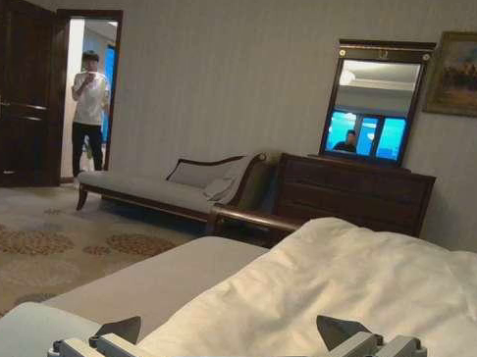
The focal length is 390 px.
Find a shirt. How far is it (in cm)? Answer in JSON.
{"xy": [94, 97], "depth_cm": 429.1}
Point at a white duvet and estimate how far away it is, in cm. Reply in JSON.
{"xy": [401, 284], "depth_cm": 90.9}
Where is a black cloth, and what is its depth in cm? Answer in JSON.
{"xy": [81, 129], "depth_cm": 440.9}
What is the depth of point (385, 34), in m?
3.20
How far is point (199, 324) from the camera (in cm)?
51.4
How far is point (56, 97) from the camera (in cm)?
455.0
